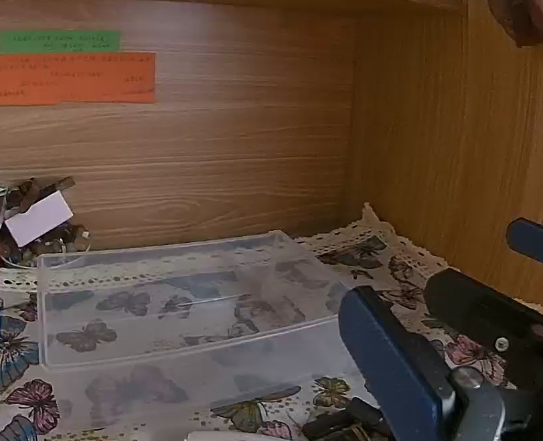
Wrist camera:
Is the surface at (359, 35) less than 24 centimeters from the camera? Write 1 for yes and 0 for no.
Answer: 0
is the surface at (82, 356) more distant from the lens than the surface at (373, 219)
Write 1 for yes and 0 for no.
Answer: 0
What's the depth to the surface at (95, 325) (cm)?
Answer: 36.1 centimeters
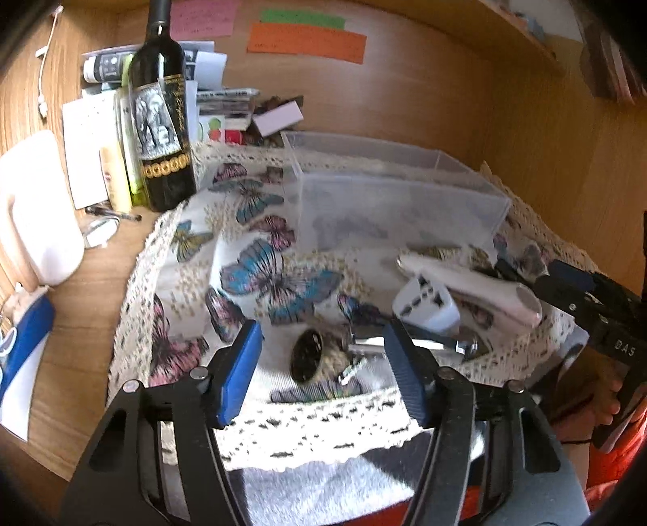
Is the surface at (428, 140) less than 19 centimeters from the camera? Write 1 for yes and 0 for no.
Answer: 0
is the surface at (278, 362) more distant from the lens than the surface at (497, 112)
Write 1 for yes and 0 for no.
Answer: 0
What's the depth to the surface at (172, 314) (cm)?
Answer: 14.4 centimeters
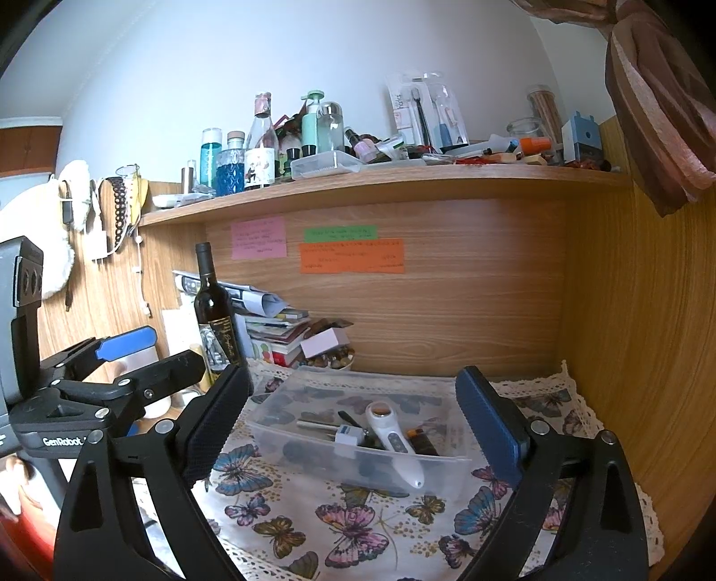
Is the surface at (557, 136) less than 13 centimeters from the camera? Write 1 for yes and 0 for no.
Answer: 0
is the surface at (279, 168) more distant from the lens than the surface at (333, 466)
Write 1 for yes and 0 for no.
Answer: 1
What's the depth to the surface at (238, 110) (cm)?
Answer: 51.0 centimeters
